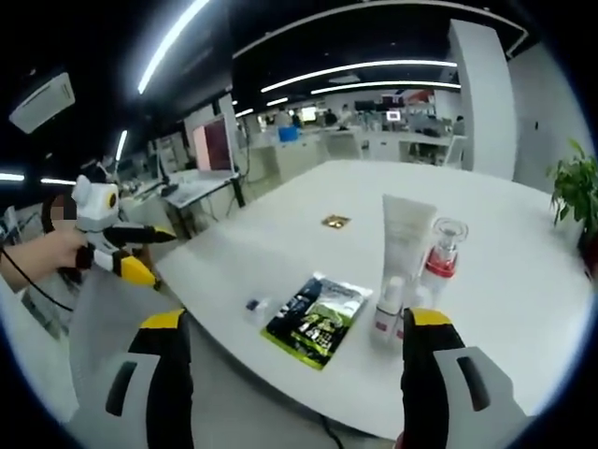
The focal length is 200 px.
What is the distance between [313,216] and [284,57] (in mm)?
4333

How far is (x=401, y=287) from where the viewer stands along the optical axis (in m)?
0.167

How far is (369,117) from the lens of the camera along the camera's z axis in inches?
168.98

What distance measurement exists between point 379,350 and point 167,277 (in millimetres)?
518

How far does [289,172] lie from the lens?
3.086m

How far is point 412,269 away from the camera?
7.49 inches

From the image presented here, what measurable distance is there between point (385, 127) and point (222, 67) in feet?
16.297

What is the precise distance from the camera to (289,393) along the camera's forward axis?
18.4 cm

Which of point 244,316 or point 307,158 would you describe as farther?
point 307,158

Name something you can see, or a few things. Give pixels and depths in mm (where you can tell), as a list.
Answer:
- dark green sachet (316,321): 279 mm
- red collar (440,266): 163 mm
- tall white tube (406,246): 188 mm
- small clear packet (254,310)

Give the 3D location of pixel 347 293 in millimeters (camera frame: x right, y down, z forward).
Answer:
(88, 116, 317)

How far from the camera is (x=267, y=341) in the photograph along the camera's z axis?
26.2cm

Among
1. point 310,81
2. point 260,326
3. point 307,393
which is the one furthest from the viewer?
point 310,81

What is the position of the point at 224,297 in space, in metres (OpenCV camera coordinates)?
(-0.142, 0.144, 0.359)

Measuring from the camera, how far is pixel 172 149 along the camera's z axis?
4276 millimetres

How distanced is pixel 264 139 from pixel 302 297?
347.9cm

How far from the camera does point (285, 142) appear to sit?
9.755 feet
